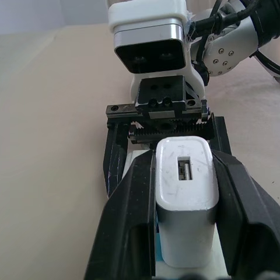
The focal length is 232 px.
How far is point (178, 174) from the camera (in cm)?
8.5
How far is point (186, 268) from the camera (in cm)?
9.9
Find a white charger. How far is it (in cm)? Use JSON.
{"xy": [185, 198], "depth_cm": 7.6}
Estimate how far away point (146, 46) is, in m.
0.131
